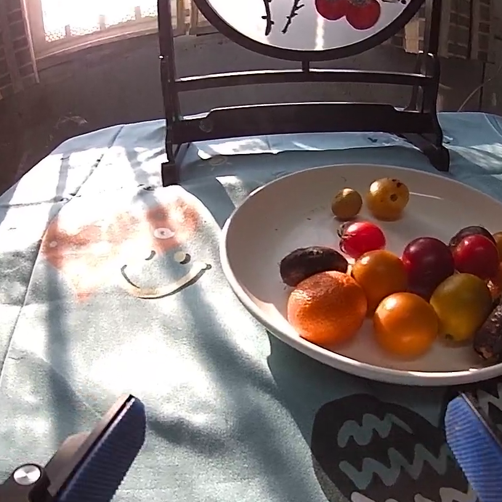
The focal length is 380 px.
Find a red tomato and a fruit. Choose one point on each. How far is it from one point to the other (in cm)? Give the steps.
Red tomato: at (473, 255), depth ≈ 22.1 cm
Fruit: at (326, 305), depth ≈ 20.1 cm
Difference in the image plane ≈ 10.1 cm
Depth difference = 22.1 − 20.1 = 2.0 cm
Distance = √(difference in the image plane² + depth difference²) = √(10.1² + 2.0²) = 10.3 cm
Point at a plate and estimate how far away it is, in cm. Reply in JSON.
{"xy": [286, 216], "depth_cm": 32.2}
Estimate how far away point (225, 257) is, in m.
0.240
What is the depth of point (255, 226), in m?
0.296
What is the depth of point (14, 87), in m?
0.731
